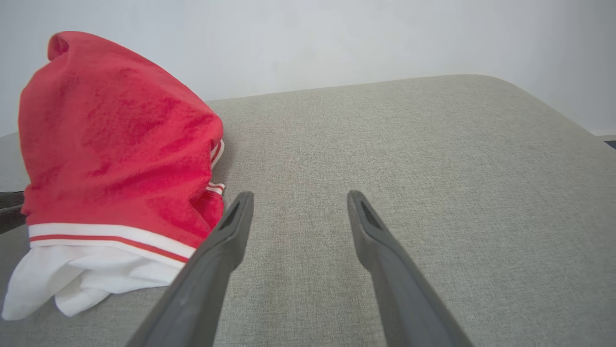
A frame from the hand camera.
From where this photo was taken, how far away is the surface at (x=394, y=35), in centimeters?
49.4 centimeters
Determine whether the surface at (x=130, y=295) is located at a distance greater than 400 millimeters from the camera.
no
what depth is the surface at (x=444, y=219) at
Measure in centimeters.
19.0 centimeters
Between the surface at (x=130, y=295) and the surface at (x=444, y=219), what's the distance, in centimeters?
24.9 centimeters
